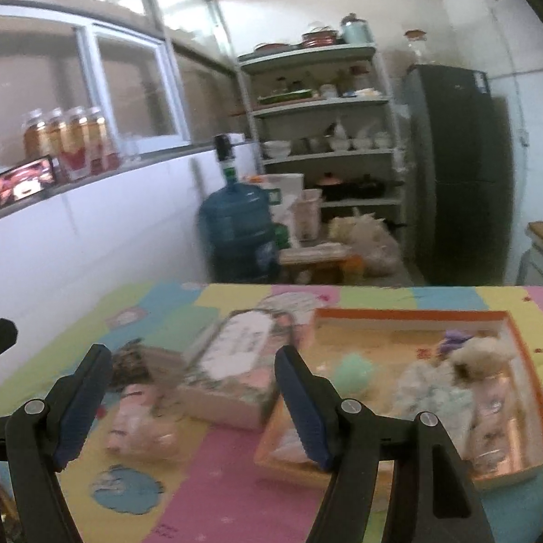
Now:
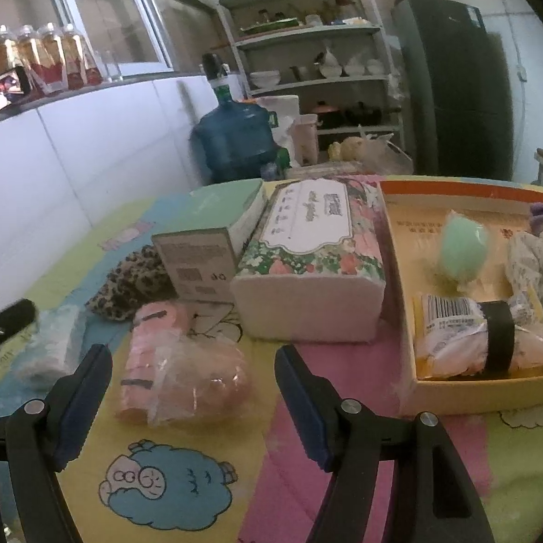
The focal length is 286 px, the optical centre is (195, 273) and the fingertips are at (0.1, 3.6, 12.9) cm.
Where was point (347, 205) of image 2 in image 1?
[263, 343]
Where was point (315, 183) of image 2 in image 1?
[253, 317]
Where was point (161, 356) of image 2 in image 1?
[133, 421]
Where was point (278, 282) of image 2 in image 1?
[199, 393]
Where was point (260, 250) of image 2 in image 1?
[195, 371]
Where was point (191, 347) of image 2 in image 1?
[149, 419]
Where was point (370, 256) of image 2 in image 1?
[255, 386]
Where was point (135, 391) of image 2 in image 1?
[117, 436]
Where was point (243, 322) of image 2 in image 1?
[185, 408]
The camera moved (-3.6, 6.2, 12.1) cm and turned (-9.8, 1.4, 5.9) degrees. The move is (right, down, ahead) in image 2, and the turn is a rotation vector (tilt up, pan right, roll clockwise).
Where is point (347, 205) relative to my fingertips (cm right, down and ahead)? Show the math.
Same point in image 1: (263, 343)
Lens distortion: too large to triangulate
Depth ≈ 17.0 cm
Right of the camera ≈ 10.2 cm
Down from the camera ≈ -4.6 cm
Offset = (right, down, depth) − fingertips = (10.2, -4.6, 17.0) − (0.1, 3.6, 12.9) = (10.1, -8.2, 4.1) cm
Between the fingers? no
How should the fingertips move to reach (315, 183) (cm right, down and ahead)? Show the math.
Same point in image 1: (253, 317)
Lens distortion: too large to triangulate
Depth ≈ 20.9 cm
Right of the camera ≈ 9.7 cm
Down from the camera ≈ -7.2 cm
Offset = (right, down, depth) − fingertips = (9.7, -7.2, 20.9) − (0.1, 3.6, 12.9) = (9.6, -10.8, 8.0) cm
Between the fingers? no
